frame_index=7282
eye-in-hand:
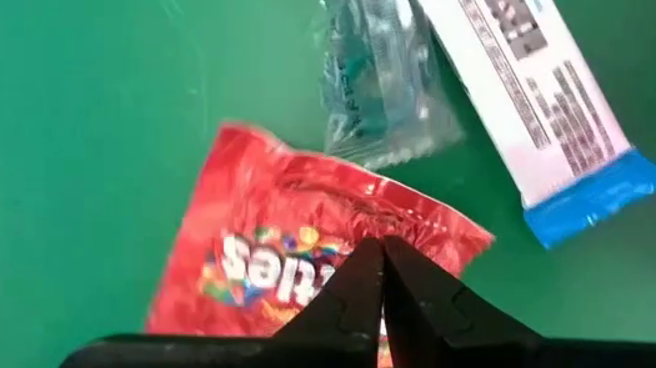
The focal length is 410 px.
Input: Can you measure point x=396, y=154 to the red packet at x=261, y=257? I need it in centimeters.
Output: 4.8
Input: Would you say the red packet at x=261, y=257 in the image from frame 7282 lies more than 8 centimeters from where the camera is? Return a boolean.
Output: True
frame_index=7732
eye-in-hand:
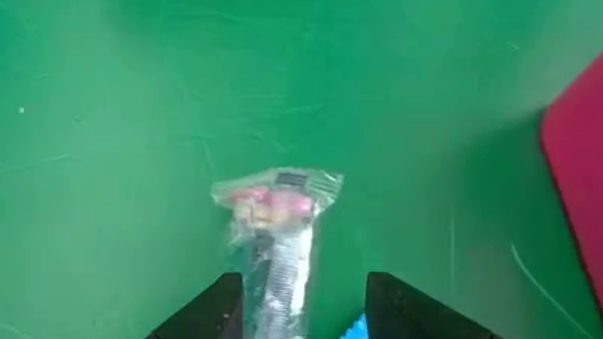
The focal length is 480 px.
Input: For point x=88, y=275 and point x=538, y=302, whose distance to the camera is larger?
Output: point x=538, y=302
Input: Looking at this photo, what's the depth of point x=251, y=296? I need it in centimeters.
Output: 13.8
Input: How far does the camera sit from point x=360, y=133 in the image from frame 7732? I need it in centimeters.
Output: 17.2
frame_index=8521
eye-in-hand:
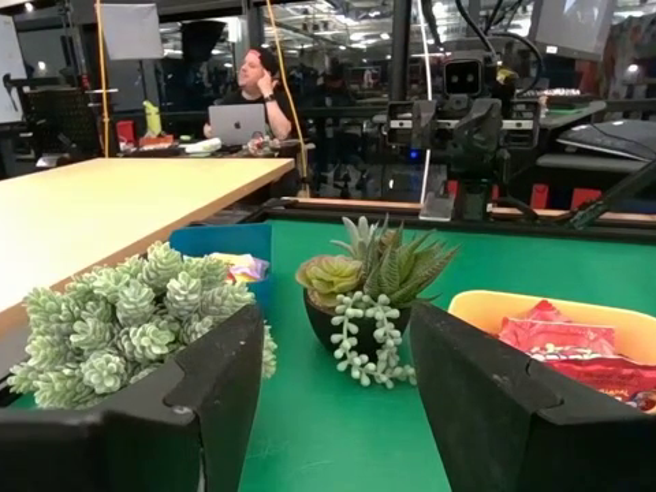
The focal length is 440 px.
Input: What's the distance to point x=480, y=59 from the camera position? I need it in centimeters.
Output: 53.8
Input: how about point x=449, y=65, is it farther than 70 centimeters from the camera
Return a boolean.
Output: False
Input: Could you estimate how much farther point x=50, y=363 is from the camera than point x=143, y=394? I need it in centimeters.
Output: 17.8
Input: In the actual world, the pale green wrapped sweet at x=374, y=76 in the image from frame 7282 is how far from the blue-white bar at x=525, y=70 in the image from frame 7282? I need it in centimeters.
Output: 3.9
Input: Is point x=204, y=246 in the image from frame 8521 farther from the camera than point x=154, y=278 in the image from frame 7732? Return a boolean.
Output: True
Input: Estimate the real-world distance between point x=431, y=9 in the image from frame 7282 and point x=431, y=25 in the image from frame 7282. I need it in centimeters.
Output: 0.4
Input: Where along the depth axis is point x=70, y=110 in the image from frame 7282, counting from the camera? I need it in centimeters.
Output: 12.5
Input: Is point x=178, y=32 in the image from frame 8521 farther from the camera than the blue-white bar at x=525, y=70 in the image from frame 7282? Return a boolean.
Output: True
